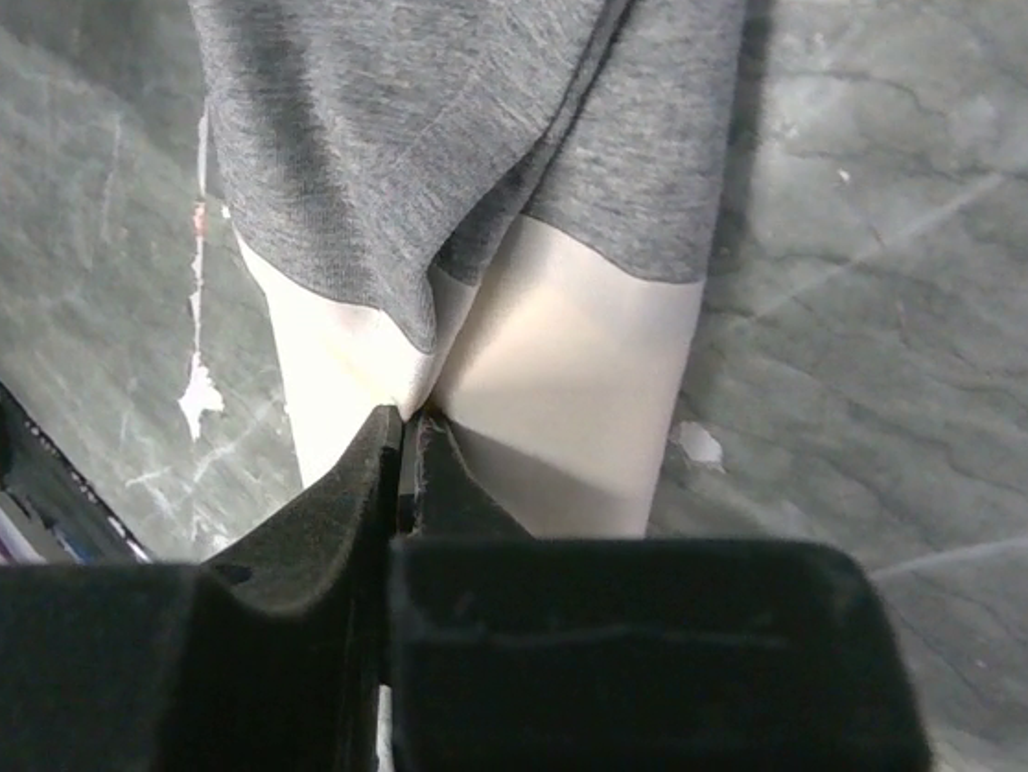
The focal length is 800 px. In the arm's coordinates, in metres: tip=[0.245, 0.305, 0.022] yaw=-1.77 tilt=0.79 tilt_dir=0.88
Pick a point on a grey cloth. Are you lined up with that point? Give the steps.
Grey cloth: pixel (470, 39)
Where the gripper would land if lowered vertically: (445, 405)
Offset right in the image: about 0.011 m
Offset up in the image: about 0.070 m
Image right, in the arm's axes = (cos(yaw), sin(yaw)) = (cos(-1.77), sin(-1.77)) = (-0.198, -0.980)
Image up, in the arm's axes = (-sin(yaw), cos(yaw)) = (0.980, -0.198)
Move = offset right * image right + offset up * image up = 0.011 * (-0.198, -0.980) + 0.070 * (0.980, -0.198) = (0.066, -0.025) m
Goal = tip + move = (0.245, 0.305) + (0.066, -0.025) = (0.311, 0.280) m
Length of the move = sqrt(0.066^2 + (-0.025)^2) = 0.071 m
Lined up (within 0.02 m)? 0.071 >= 0.02, so no
